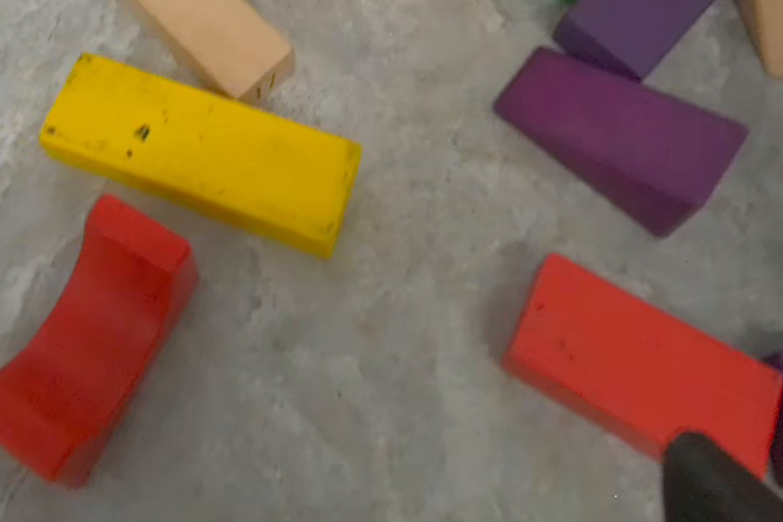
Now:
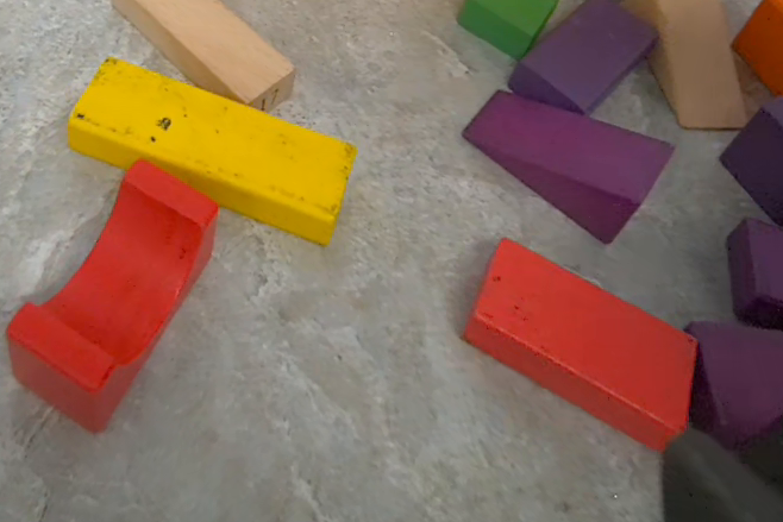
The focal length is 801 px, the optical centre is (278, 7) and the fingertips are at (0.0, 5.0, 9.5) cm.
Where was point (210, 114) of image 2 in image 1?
[193, 117]
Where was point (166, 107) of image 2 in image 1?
[144, 112]
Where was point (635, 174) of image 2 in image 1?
[698, 168]
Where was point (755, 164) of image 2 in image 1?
out of view
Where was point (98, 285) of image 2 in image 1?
[61, 346]
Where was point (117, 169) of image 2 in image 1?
[98, 182]
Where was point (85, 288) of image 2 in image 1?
[47, 350]
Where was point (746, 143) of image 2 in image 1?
out of view
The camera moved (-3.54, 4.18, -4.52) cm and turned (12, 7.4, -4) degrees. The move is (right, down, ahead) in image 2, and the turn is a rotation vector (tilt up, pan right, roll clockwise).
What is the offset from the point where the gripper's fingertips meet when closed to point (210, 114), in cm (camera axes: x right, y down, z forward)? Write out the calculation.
Match in image 1: (193, 117)
Lens distortion: small
With the camera's turn undone = (193, 117) rotated by (-12, -7.4, 4) degrees = (64, 290)
Shift in y = 290 − 114 = 176 px
Pixels from centre = 290 − 7 = 283 px
Depth = (focal length × move down − pixels from centre × move ahead) ÷ shift = (801 × 4.18 − 283 × (-4.52)) ÷ 176 = (3348.18 − (-1279.16)) ÷ 176 = 4627.34 ÷ 176 = 26.3 cm
Right of the camera ≈ -2.3 cm
Down from the camera ≈ 3.3 cm
Offset = (right, down, depth) − fingertips = (-2.3, 3.3, 26.3) − (0.0, 5.0, 9.5) = (-2.3, -1.7, 16.8) cm
Between the fingers? no
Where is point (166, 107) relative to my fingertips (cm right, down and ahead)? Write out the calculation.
Match in image 1: (144, 112)
Lens distortion: small
With the camera's turn undone = (144, 112) rotated by (-12, -7.4, 4) degrees = (11, 282)
Shift in y = 282 − 107 = 175 px
Pixels from centre = 282 − 7 = 275 px
Depth = (focal length × move down − pixels from centre × move ahead) ÷ shift = (801 × 4.18 − 275 × (-4.52)) ÷ 175 = (3348.18 − (-1243)) ÷ 175 = 4591.18 ÷ 175 = 26.2 cm
Right of the camera ≈ -3.7 cm
Down from the camera ≈ 3.1 cm
Offset = (right, down, depth) − fingertips = (-3.7, 3.1, 26.2) − (0.0, 5.0, 9.5) = (-3.7, -1.9, 16.7) cm
Between the fingers? no
